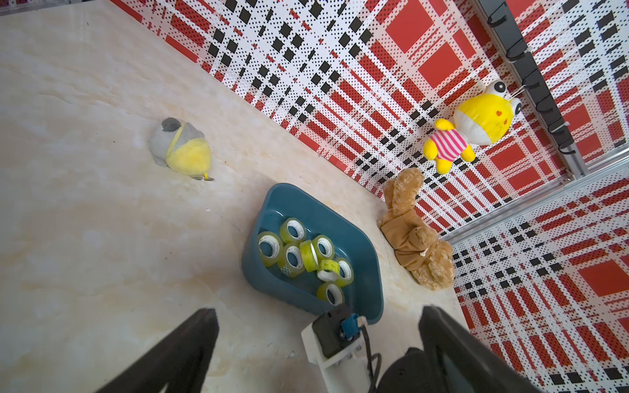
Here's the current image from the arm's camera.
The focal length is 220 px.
**Align with the yellowish tape roll near (291, 271): left or right?**
left

**How far past the fingertips, in the pointing direction, is the yellowish tape roll near (291, 271), in inches?**
7.8 inches

